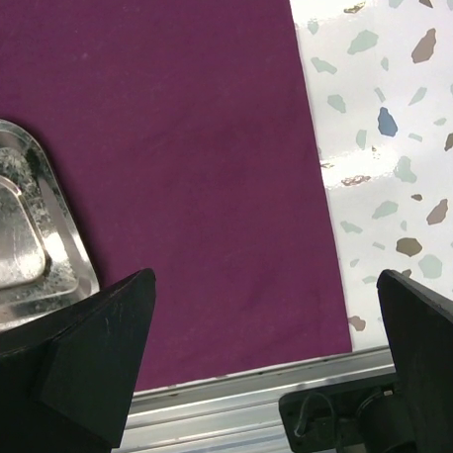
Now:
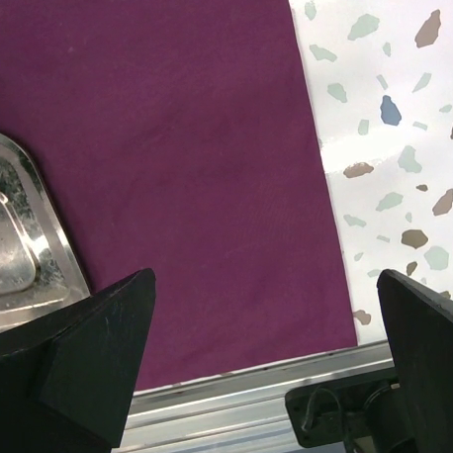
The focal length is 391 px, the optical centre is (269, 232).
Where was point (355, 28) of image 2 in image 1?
[355, 43]
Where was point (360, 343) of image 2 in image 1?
[355, 349]
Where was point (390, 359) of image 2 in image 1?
[385, 364]
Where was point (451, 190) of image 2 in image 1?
[445, 200]
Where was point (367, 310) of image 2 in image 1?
[362, 316]
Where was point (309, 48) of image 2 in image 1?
[310, 61]
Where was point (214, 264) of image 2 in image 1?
[213, 266]
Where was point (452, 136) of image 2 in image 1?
[446, 148]
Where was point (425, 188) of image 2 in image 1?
[420, 197]
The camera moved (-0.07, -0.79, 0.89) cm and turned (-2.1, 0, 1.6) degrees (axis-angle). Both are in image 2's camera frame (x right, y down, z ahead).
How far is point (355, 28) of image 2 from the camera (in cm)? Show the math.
Same point in image 1: (355, 43)
Lens distortion: small
Corrected for the turn = (355, 43) rotated by (2.1, 0, -1.6) degrees = (351, 23)
Parallax in y = 23 - 28 = -5 px, too small to triangulate
Depth ~ 24.0 cm
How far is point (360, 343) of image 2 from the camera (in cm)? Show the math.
Same point in image 1: (355, 349)
Lens distortion: small
Corrected for the turn = (355, 349) rotated by (2.1, 0, -1.6) degrees = (357, 331)
Parallax in y = 331 - 343 = -12 px
Pixels from centre = 331 - 232 = 99 px
Depth = (focal length * move down - pixels from centre * move ahead) / parallax = (391 * (-0.79) - 99 * 0.89) / (-12) = (-308.89 - 88.11) / (-12) = -397 / (-12) = 33.1 cm
